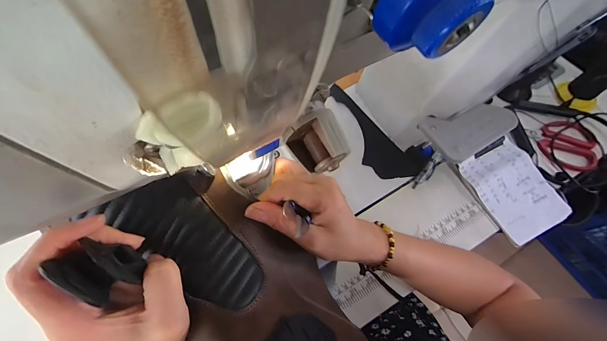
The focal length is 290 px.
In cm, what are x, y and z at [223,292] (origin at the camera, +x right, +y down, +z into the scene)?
(-5.8, 8.7, 20.8)

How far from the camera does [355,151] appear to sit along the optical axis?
0.456m

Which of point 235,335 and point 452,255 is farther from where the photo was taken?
point 452,255

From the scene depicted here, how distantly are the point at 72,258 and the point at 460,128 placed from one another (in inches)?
15.72

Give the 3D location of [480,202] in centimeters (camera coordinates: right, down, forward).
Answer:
(25.5, 4.6, 43.0)

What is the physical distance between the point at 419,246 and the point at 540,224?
0.223 m

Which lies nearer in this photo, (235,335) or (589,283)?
(235,335)

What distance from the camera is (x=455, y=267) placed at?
1.070 ft

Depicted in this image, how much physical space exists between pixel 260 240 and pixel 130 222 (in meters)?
0.102

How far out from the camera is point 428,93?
0.353 meters

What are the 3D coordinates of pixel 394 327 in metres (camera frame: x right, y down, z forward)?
(0.157, 0.270, 0.508)

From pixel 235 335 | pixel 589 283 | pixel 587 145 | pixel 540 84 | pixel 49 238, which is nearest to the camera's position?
pixel 49 238

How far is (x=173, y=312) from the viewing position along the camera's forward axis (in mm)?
167

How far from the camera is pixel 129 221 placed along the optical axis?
8.74 inches

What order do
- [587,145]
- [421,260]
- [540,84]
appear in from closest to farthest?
[421,260], [587,145], [540,84]

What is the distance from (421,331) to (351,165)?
0.322 metres

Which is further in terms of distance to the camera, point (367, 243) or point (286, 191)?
point (367, 243)

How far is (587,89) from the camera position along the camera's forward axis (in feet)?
1.612

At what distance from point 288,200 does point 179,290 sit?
96mm

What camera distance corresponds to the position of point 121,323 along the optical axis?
16.0 centimetres

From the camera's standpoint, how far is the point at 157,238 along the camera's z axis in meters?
0.226

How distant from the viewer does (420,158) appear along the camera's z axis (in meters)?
0.462

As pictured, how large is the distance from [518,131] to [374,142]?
0.779 feet
